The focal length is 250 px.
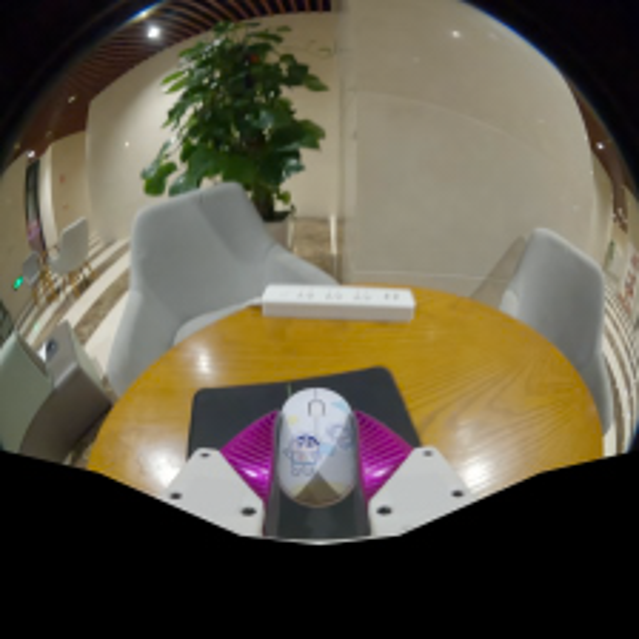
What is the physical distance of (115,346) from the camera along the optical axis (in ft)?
1.623

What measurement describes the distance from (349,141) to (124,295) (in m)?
2.334

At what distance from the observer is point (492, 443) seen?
0.675ft

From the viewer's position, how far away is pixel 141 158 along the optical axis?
245.4 cm

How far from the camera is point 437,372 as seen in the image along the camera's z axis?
0.970 ft

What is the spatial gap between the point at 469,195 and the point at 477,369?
26.65 inches

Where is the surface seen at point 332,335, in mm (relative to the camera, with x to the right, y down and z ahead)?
(18, 23, 354)

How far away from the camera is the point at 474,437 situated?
0.216 m

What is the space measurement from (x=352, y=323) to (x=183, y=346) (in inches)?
10.13

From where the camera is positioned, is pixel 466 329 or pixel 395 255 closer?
pixel 466 329

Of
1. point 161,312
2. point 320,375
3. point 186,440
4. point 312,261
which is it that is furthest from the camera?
point 312,261

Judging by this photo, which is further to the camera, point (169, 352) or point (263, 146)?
point (263, 146)

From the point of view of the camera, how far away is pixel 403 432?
0.233 m

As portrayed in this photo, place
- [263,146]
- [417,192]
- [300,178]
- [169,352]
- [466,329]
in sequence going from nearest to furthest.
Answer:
[169,352] → [466,329] → [417,192] → [263,146] → [300,178]

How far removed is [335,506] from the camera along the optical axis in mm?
177

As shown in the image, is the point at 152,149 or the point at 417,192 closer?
the point at 417,192

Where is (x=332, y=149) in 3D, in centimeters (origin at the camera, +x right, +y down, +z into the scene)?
(16.1, -218.8, 269.9)

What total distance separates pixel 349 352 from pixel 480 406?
0.625 ft

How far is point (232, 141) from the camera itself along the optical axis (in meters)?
1.024

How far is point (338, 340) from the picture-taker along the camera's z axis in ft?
1.130

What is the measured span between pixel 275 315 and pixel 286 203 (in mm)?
1407

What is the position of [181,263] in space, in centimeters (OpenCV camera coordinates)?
(-50.8, -20.0, 79.9)

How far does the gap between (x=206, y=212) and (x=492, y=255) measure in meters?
1.121
